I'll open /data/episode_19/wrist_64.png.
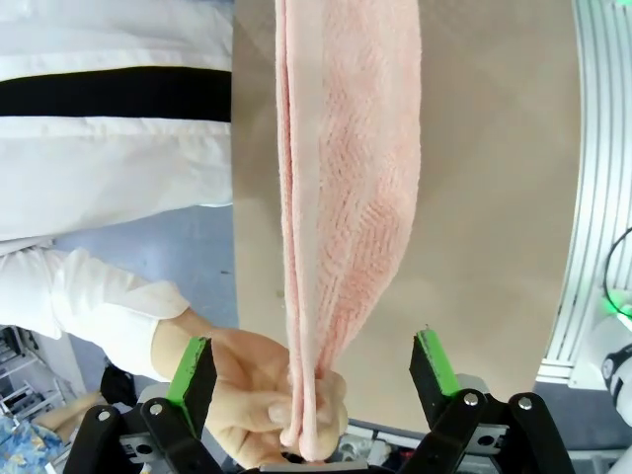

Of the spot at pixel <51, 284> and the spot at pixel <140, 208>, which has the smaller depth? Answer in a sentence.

The nearer to the camera, of the spot at pixel <51, 284> and the spot at pixel <140, 208>, is the spot at pixel <51, 284>.

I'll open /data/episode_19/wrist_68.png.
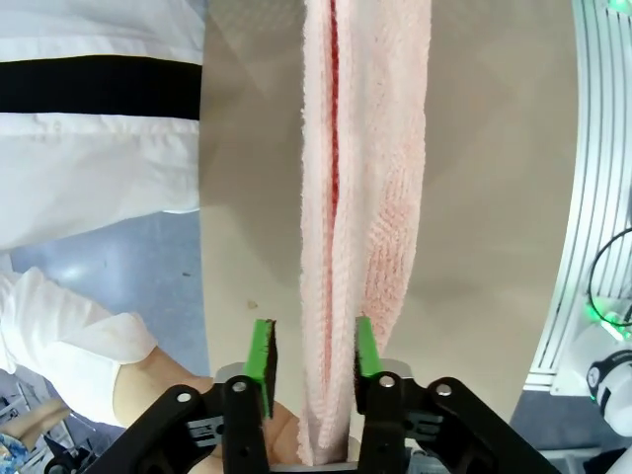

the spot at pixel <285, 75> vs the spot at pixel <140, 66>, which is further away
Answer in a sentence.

Comparing the spot at pixel <285, 75> with the spot at pixel <140, 66>, the object at greater depth is the spot at pixel <285, 75>.

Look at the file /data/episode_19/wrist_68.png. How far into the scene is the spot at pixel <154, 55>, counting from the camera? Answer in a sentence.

Relative to the camera, the spot at pixel <154, 55> sits at a depth of 43.8cm.

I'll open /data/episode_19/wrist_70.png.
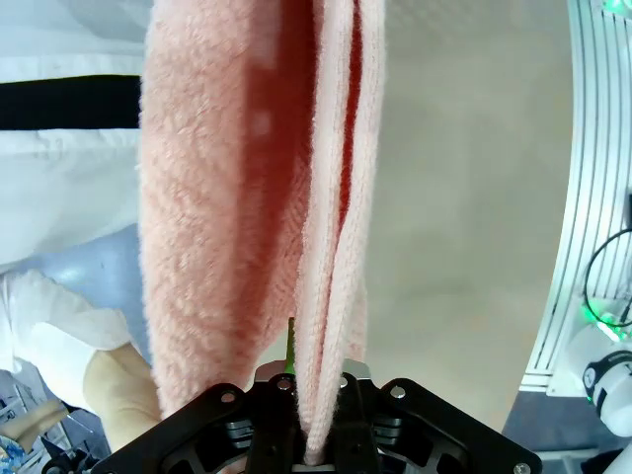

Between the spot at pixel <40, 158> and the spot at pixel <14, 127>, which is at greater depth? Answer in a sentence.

Of the two, the spot at pixel <40, 158> and the spot at pixel <14, 127>, the farther is the spot at pixel <40, 158>.

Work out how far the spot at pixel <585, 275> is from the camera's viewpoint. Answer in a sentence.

Measured from the camera, the spot at pixel <585, 275> is 57.5cm away.

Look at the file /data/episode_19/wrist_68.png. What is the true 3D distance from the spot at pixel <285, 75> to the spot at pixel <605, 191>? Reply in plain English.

Straight-line distance, the spot at pixel <285, 75> to the spot at pixel <605, 191>: 62.4cm.

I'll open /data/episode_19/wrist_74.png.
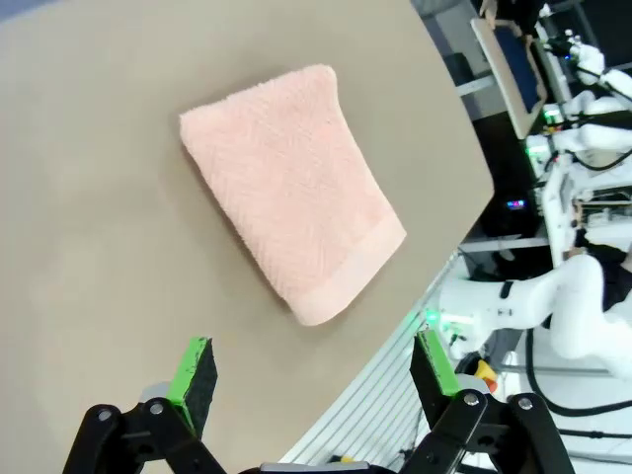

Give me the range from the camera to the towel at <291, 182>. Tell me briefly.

The depth at the towel at <291, 182> is 35.4cm.

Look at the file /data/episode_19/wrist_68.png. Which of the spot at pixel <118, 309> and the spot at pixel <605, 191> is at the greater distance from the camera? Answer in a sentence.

Of the two, the spot at pixel <118, 309> and the spot at pixel <605, 191>, the farther is the spot at pixel <118, 309>.

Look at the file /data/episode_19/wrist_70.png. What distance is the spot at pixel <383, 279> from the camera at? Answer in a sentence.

The spot at pixel <383, 279> lies at roughly 54.2cm from the camera.

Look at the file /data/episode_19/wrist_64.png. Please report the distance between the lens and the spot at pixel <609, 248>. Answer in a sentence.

From the lens, the spot at pixel <609, 248> is about 54.3cm away.

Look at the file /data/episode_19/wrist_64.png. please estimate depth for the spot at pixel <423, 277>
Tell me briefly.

The spot at pixel <423, 277> is at a depth of 56.5cm.

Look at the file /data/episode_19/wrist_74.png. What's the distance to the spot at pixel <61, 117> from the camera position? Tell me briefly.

The spot at pixel <61, 117> sits 26.4cm from the camera.

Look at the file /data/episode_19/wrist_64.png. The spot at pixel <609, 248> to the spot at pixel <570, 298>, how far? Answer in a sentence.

The real-world distance between the spot at pixel <609, 248> and the spot at pixel <570, 298> is approximately 13.4cm.

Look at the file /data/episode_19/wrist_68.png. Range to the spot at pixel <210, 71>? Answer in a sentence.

Along the camera's viewing axis, the spot at pixel <210, 71> is 53.4cm out.

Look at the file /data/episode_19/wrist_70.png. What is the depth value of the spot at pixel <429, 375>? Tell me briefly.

The depth of the spot at pixel <429, 375> is 55.9cm.

